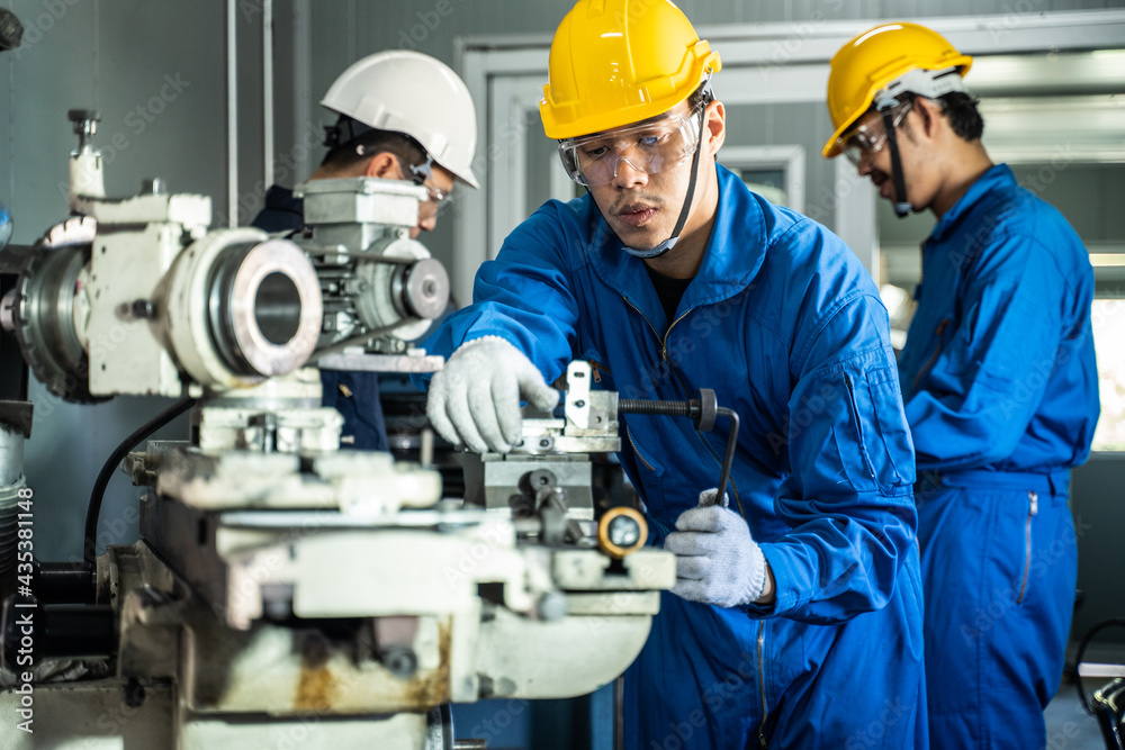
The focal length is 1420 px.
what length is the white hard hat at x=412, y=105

27.5 centimetres

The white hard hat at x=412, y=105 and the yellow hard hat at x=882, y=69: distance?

88.5 centimetres

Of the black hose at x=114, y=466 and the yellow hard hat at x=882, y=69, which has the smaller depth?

The black hose

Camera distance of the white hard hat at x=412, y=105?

262.7 centimetres

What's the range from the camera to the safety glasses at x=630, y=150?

189.9 centimetres

